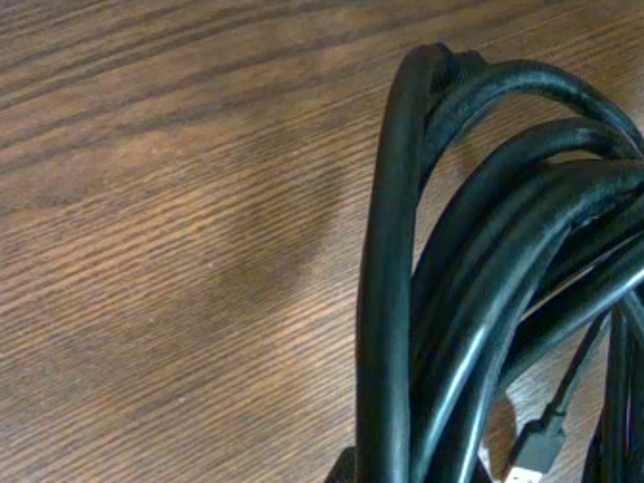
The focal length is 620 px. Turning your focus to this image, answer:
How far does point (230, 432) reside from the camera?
19.8 cm

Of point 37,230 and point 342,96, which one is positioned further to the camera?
point 342,96

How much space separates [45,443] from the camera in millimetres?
184

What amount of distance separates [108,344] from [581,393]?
0.173 metres

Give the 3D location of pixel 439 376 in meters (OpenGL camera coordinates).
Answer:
(0.016, -0.018, -0.082)

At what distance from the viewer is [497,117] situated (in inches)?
8.48

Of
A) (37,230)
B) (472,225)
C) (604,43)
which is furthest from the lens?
(604,43)

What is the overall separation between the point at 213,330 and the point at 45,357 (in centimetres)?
4.5

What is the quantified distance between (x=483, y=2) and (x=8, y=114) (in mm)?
149

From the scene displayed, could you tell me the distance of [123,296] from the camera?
18.7cm

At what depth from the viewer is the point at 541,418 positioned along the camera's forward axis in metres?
0.229

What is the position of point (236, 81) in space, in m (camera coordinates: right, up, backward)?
(-0.024, 0.047, -0.191)

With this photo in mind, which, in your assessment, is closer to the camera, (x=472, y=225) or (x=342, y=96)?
(x=472, y=225)

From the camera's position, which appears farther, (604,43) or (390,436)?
(604,43)

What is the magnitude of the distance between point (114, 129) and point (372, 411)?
0.135 m

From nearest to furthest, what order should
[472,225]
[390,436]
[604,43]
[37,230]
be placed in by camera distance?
[390,436]
[472,225]
[37,230]
[604,43]

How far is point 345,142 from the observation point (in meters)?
0.202

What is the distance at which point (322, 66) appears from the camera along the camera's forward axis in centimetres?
19.8

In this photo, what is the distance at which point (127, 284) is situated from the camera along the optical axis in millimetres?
187

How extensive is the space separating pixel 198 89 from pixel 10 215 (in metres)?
0.060

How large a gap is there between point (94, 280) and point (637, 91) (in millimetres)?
205

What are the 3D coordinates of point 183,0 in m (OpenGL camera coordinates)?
(-0.038, 0.068, -0.186)

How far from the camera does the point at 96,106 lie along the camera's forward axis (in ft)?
0.597
